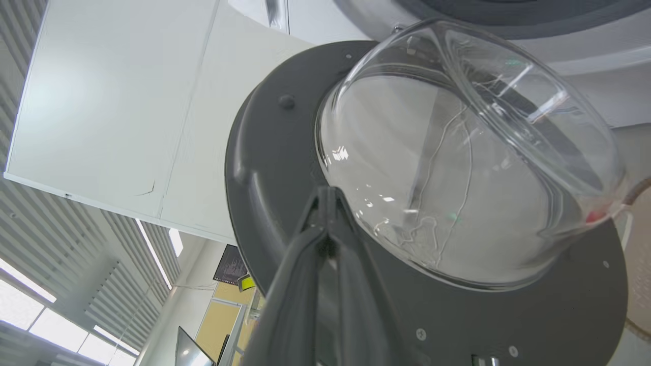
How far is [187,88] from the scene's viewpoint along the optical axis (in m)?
0.93

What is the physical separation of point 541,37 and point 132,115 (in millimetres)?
1162

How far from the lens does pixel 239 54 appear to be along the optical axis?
0.93 m

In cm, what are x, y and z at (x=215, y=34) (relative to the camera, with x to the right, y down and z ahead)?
(-39.7, -53.3, 92.1)

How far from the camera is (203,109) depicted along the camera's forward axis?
942 mm

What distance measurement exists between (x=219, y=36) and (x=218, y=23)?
51mm

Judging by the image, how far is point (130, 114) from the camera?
913mm

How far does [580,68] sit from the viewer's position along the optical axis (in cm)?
36.3

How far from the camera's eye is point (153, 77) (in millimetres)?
917

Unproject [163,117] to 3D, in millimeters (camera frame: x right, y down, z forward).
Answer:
(-591, -227, 922)

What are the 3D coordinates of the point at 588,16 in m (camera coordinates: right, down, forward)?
(0.331, -0.202, 0.291)

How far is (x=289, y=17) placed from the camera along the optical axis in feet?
1.46

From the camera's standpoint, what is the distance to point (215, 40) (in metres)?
0.92

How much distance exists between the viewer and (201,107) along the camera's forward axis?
94.1cm
